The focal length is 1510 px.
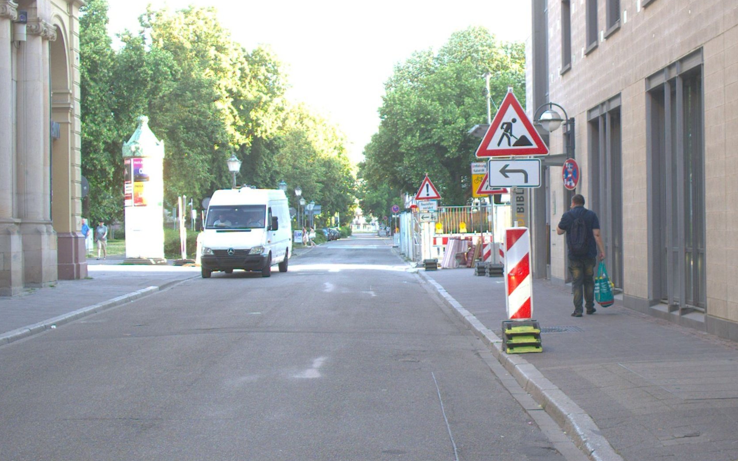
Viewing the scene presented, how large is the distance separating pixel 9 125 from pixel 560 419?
20539 mm

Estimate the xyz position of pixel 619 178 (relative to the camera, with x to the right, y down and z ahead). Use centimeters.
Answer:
(422, -87, 2541)

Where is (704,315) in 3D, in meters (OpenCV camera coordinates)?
(4.31, 1.08, 19.40)

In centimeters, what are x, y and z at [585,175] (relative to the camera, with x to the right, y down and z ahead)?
(411, -103, 2875)

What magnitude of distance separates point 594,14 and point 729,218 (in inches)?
464

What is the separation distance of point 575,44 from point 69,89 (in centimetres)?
1329

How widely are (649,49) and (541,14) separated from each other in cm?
1565

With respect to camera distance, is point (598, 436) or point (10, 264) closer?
point (598, 436)

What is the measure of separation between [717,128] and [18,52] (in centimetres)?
1697

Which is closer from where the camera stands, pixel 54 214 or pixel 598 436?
pixel 598 436

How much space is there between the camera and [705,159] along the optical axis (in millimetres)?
19525

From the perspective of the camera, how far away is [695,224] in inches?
771

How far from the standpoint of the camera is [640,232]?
2360cm

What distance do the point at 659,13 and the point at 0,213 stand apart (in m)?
14.7

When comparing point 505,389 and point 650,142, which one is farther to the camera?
point 650,142

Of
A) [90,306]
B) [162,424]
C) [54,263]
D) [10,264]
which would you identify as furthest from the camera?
[54,263]

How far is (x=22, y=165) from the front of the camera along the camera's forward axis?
30543 mm

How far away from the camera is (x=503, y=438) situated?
1104 cm

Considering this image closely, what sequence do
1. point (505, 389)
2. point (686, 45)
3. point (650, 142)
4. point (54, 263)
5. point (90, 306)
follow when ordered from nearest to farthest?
point (505, 389), point (686, 45), point (650, 142), point (90, 306), point (54, 263)

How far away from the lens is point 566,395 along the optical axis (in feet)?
41.8

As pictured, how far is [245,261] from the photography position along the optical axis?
40.8 metres

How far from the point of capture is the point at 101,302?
1108 inches

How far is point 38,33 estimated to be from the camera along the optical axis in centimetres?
3278
